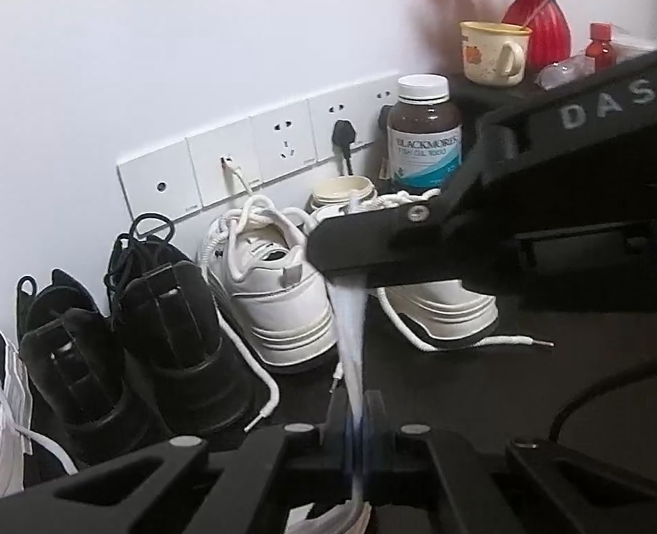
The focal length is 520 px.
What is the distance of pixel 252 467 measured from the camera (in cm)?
8.6

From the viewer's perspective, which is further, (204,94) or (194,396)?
(204,94)

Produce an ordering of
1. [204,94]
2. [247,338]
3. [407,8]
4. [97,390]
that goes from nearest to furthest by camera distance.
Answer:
1. [97,390]
2. [247,338]
3. [204,94]
4. [407,8]

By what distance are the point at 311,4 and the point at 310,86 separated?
11.3 cm

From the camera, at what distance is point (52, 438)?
424 millimetres

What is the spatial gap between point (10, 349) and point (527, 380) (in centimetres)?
50.0

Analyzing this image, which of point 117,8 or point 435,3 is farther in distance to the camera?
point 435,3

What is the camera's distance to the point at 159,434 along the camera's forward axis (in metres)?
0.414

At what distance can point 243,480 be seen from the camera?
0.080 meters

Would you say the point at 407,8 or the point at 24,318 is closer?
the point at 24,318

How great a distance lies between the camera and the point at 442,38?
2.517 feet

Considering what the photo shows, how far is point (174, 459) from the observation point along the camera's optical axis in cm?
8.5

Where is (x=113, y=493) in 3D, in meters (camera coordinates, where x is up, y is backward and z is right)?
(-0.038, -0.078, -0.037)

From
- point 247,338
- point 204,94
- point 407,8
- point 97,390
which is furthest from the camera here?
point 407,8

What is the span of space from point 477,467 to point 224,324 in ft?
1.372

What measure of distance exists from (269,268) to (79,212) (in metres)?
0.267

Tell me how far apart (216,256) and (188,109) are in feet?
0.631

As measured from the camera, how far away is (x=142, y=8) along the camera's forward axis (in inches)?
19.83

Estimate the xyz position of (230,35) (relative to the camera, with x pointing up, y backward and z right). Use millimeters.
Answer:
(279, -578, -120)

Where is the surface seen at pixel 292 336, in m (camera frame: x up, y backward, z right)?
(-0.061, -0.456, -0.031)

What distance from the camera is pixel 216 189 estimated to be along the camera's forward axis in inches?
24.99

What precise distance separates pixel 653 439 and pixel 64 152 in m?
0.639

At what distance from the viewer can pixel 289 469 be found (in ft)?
0.311
